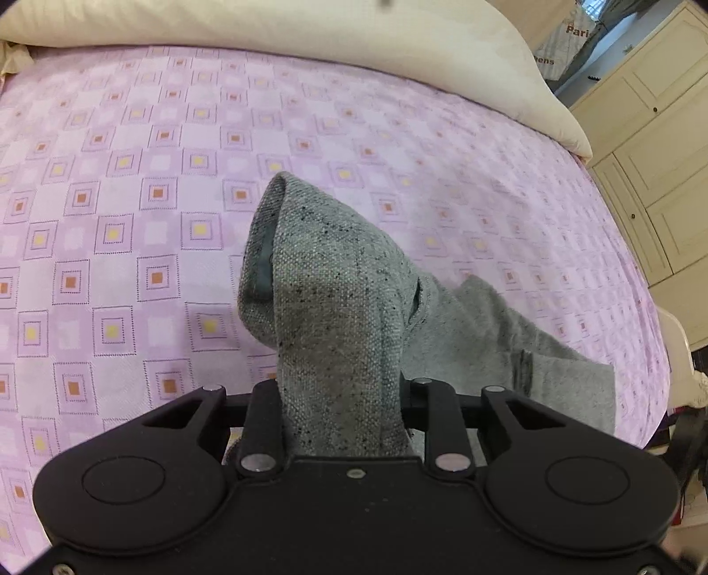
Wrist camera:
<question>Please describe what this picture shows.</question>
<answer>A black gripper is positioned at a piece of grey fabric above a purple-pink surface patterned with squares, with a long cream cushion-like object along the far edge and cream cabinetry at the right.</answer>
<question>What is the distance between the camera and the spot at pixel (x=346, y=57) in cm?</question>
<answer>43.2 cm.</answer>
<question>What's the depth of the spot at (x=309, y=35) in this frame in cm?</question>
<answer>38.3 cm.</answer>
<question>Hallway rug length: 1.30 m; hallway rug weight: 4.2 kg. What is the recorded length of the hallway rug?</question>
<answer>The recorded length of the hallway rug is 1.30 m.</answer>
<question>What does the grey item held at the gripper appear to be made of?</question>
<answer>It appears to be made of woven or knitted fabric.</answer>
